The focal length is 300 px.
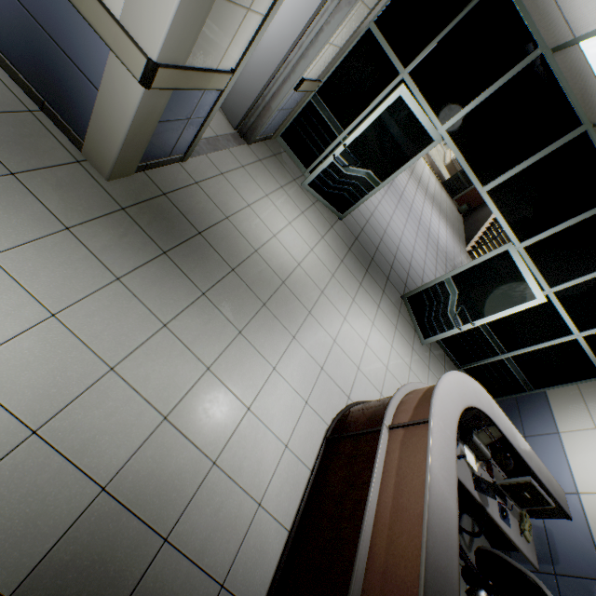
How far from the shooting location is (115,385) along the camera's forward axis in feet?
6.58

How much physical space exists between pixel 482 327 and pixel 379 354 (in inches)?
99.3

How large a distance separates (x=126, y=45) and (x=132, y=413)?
93.8 inches

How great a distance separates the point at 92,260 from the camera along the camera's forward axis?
7.39 feet

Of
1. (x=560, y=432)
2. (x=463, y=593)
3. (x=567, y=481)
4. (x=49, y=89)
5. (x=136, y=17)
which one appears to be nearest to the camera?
(x=136, y=17)

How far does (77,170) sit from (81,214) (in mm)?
445

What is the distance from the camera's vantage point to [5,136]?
7.27 ft

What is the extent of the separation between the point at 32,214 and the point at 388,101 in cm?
414

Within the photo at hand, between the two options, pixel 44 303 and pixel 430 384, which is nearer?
pixel 44 303

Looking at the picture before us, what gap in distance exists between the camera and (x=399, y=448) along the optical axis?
2.29m

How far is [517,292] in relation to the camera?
14.9ft

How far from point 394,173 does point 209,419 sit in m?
4.41

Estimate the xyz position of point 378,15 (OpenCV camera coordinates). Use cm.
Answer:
(104, -366, 386)

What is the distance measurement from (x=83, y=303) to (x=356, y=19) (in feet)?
14.3

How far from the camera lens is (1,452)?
154cm

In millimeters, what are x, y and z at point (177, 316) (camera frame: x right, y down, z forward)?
(-1020, 154, 2520)

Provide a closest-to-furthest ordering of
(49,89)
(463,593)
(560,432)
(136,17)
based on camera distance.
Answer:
(136,17)
(49,89)
(463,593)
(560,432)

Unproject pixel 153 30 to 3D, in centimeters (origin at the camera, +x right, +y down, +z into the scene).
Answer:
(-88, -163, 181)

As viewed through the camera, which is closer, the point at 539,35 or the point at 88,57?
the point at 88,57

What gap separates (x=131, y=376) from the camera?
209 centimetres

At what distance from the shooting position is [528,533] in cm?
331

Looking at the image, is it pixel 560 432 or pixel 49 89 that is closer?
pixel 49 89

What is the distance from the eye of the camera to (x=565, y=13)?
104 inches
